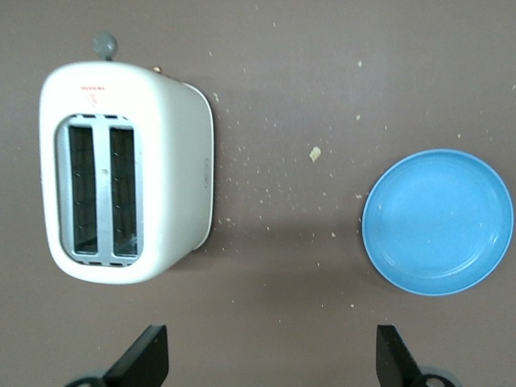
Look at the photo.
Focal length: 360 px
(1) Estimate depth: the grey knob.
[A] 19.5 centimetres [B] 11.3 centimetres [C] 58.7 centimetres [D] 33.9 centimetres
Solution: D
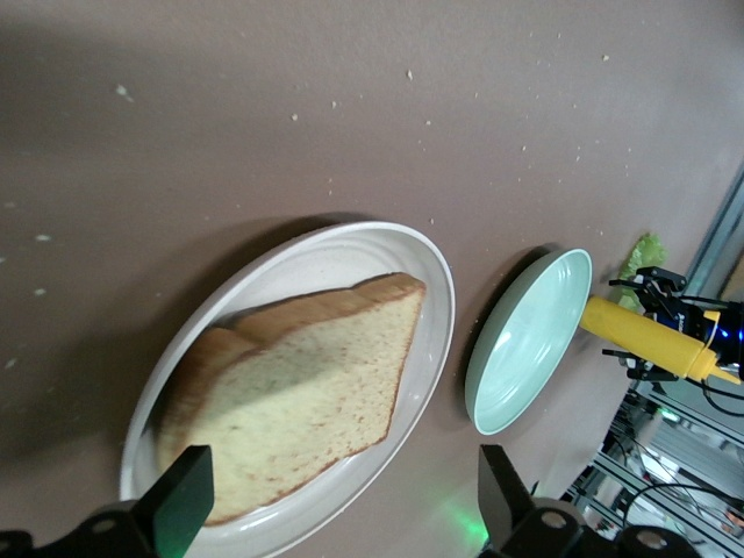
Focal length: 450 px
(2) Estimate depth: the slice.
[A] 92.2 centimetres [B] 21.7 centimetres [C] 44.7 centimetres
Solution: B
